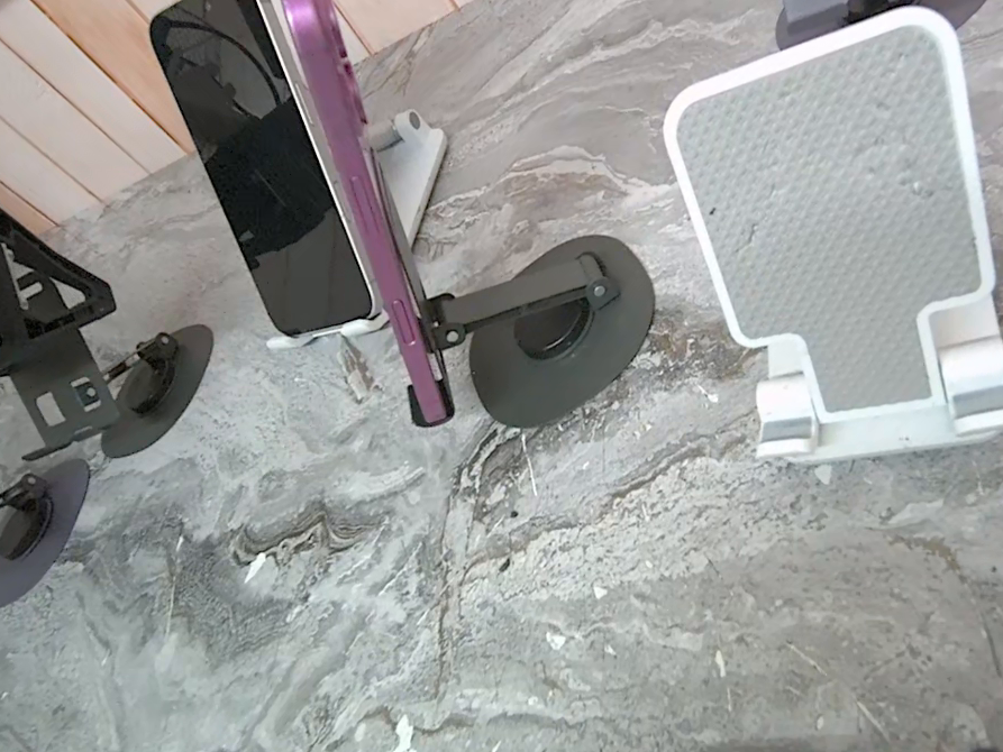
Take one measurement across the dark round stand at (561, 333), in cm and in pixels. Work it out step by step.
Physical size ≈ 8.3 cm
Endpoints: (491, 414), (633, 253)
Size in the image = √((633 - 491)² + (414 - 253)²) = 215 px
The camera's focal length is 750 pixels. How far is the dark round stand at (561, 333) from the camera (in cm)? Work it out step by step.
Depth = focal length × physical size / size in the image = 750 × 8.3 / 215 = 29.0 cm
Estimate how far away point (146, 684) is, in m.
0.315
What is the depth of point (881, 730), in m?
0.181
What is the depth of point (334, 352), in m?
0.376
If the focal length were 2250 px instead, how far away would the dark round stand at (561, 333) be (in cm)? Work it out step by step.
Depth = focal length × physical size / size in the image = 2250 × 8.3 / 215 = 86.9 cm
